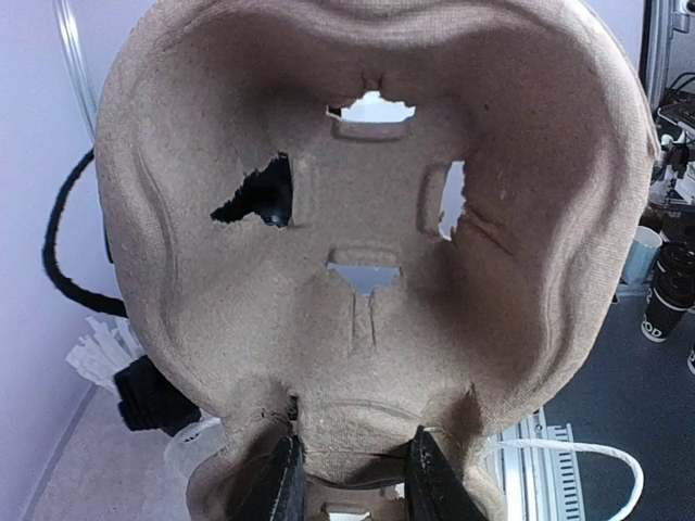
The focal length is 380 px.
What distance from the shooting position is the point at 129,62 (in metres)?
0.052

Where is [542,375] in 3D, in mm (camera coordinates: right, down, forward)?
(41, 24, 72)

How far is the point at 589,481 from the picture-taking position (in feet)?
1.295

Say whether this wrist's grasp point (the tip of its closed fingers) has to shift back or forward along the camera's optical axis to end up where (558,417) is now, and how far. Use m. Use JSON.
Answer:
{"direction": "forward", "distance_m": 0.392}

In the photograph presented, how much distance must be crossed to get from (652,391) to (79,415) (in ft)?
3.365

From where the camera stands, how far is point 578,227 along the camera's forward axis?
2.35 inches

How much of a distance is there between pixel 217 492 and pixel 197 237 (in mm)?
63

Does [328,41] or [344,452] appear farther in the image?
[344,452]

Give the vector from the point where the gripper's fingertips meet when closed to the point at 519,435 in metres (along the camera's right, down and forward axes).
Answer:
(0.246, 0.202, 0.385)

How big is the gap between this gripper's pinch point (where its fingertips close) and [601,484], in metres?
0.521

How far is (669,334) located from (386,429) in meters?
0.757

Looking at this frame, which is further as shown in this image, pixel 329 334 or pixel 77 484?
pixel 77 484

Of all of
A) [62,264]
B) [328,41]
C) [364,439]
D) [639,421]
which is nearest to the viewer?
[328,41]

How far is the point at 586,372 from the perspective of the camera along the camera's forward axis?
0.536 m

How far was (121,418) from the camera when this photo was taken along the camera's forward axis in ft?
1.837

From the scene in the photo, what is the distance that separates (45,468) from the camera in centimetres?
47.0

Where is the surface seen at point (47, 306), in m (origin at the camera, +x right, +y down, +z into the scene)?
(-0.542, 0.081, 0.540)

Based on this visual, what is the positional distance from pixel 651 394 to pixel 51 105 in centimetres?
117.4

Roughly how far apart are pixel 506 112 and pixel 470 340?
0.176ft

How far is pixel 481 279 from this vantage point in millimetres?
89

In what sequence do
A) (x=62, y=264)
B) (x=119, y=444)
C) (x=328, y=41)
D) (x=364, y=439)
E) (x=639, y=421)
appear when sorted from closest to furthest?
1. (x=328, y=41)
2. (x=364, y=439)
3. (x=639, y=421)
4. (x=119, y=444)
5. (x=62, y=264)

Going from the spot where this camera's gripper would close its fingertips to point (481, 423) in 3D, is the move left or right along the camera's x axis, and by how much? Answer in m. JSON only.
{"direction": "right", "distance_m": 0.029}

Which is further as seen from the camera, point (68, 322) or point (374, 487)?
point (68, 322)

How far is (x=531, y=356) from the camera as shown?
7.3 centimetres

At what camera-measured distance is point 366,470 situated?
0.279 ft

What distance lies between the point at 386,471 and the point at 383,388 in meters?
0.023

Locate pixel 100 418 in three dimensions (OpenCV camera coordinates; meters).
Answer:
(-0.454, 0.287, 0.560)
